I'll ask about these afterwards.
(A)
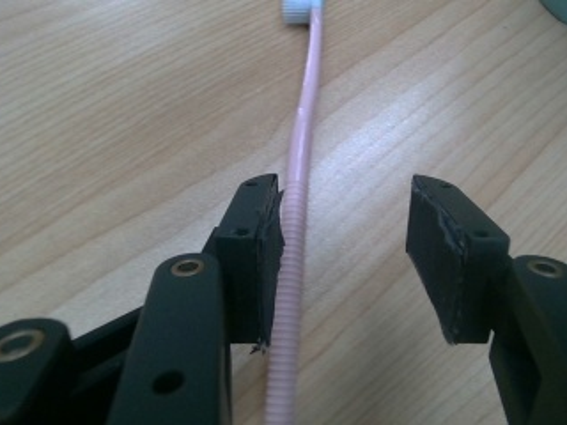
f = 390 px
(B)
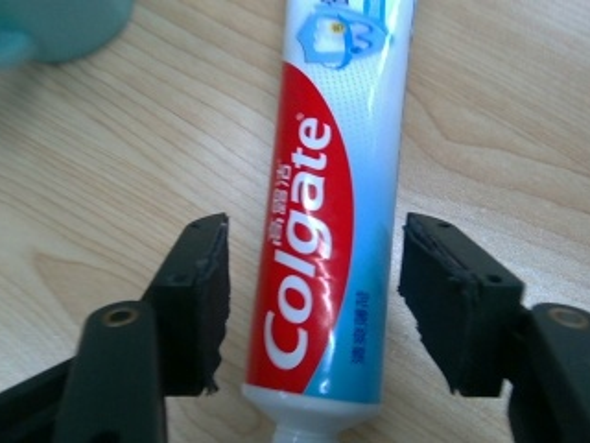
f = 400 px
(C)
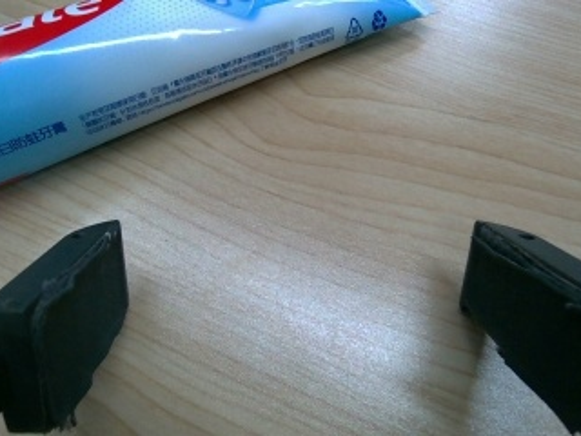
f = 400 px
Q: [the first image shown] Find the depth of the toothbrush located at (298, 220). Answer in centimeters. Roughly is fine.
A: 13
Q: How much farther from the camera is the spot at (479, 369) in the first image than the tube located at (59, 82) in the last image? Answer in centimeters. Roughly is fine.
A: 2
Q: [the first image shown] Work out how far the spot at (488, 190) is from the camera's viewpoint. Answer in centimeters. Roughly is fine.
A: 14
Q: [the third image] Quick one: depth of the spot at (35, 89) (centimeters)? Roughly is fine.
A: 9
